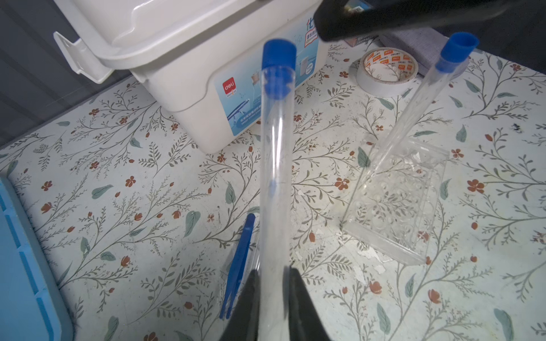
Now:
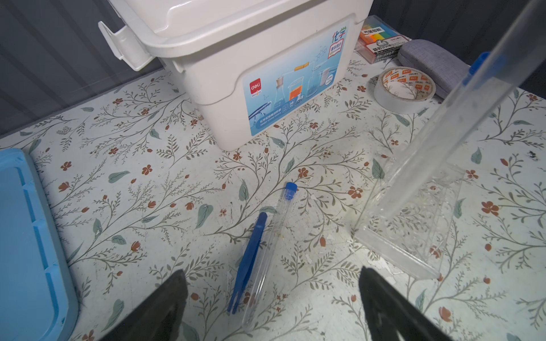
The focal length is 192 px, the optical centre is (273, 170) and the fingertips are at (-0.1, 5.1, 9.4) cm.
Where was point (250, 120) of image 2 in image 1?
[229, 120]
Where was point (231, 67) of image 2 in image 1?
[198, 70]
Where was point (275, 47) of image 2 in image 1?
[245, 43]
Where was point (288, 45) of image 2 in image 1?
[258, 39]
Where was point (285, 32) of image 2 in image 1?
[253, 25]
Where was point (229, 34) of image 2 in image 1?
[189, 37]
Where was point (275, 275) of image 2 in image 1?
[266, 276]
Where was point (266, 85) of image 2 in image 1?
[240, 84]
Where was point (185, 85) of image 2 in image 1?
[152, 93]
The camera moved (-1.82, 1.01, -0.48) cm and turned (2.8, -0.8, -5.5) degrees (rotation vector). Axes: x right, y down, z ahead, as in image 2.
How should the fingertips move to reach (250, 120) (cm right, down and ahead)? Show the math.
In image 1: (229, 120)
Lens distortion: small
Without the rotation = (229, 120) rotated by (-2.8, 0.8, 5.5) degrees = (237, 126)
Parallax in x = 237 - 250 = -13 px
Pixels from centre = 237 - 273 = -36 px
Depth = (focal length × move right - pixels from centre × move ahead) / parallax = (192 × (-1.82) - (-36) × (-0.48)) / (-13) = (-349.44 - 17.28) / (-13) = -366.72 / (-13) = 28.2 cm
Right of the camera ≈ -3.4 cm
Down from the camera ≈ -6.9 cm
From the fingertips = (right, down, depth) - fingertips = (-3.4, -6.9, 28.2) - (-0.1, 5.1, 9.4) = (-3.3, -12.0, 18.8) cm
Between the fingers? no
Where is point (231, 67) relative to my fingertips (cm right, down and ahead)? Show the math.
In image 1: (198, 70)
Lens distortion: small
Without the rotation = (198, 70) rotated by (-2.8, 0.8, 5.5) degrees = (212, 76)
Parallax in x = 212 - 231 = -19 px
Pixels from centre = 212 - 273 = -61 px
Depth = (focal length × move right - pixels from centre × move ahead) / parallax = (192 × (-1.82) - (-61) × (-0.48)) / (-19) = (-349.44 - 29.28) / (-19) = -378.72 / (-19) = 19.9 cm
Right of the camera ≈ -4.4 cm
Down from the camera ≈ -10.0 cm
From the fingertips = (right, down, depth) - fingertips = (-4.4, -10.0, 19.9) - (-0.1, 5.1, 9.4) = (-4.3, -15.1, 10.5) cm
Between the fingers? no
